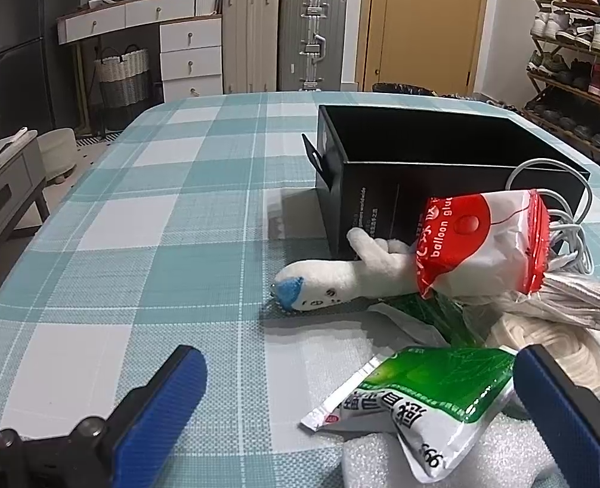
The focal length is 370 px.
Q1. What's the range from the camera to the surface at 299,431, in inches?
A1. approximately 5.6 inches

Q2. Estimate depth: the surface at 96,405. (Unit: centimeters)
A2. approximately 14.6 centimeters

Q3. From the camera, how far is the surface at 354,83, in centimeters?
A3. approximately 239.3 centimeters

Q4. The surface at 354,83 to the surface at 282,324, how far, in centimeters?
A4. approximately 252.2 centimeters

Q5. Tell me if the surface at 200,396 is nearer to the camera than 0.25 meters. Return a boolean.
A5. true

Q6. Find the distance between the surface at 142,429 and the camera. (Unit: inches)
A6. approximately 2.9 inches

